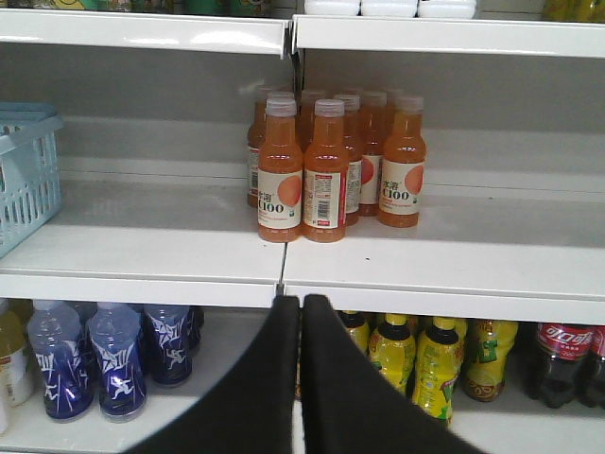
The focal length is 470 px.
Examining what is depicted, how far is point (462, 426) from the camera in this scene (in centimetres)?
74.3

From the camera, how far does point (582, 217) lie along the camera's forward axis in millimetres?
791

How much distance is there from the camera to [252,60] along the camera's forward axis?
0.796m

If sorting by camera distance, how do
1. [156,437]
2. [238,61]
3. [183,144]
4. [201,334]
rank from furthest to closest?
[201,334], [183,144], [238,61], [156,437]

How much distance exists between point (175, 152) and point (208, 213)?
17.2cm

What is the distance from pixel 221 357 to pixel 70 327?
0.933 feet

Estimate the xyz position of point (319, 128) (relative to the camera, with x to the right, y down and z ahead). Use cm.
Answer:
(2.5, -11.3, 62.6)

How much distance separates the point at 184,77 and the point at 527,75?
1.915 feet

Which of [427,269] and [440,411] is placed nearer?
[427,269]

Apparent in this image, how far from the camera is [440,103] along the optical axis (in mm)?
822

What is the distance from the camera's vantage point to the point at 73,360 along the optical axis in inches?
27.71

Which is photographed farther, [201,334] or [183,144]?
[201,334]

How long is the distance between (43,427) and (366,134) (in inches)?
26.08

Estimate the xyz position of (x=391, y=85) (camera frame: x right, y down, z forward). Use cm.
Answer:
(15.8, -22.1, 81.8)

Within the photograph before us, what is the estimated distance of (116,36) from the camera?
456 millimetres

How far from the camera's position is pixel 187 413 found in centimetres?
6.8

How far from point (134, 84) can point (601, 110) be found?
807mm

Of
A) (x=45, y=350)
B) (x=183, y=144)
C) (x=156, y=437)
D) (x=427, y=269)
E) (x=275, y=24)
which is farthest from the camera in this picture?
(x=183, y=144)

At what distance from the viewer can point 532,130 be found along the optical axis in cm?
82.8

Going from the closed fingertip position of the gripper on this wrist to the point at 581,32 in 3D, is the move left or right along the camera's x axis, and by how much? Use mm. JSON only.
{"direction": "right", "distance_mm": 261}

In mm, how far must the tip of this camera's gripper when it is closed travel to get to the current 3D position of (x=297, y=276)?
461

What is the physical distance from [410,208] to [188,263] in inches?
13.40

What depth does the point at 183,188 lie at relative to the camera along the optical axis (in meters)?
0.853

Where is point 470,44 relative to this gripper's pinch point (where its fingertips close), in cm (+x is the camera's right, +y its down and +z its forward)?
(16.1, -18.9, 32.7)

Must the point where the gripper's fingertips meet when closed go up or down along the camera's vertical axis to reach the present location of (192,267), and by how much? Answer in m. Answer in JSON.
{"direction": "down", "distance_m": 0.040}

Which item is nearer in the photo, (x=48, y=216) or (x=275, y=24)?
(x=275, y=24)

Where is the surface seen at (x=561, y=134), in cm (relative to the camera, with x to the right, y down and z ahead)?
(45.8, -13.6, 82.9)
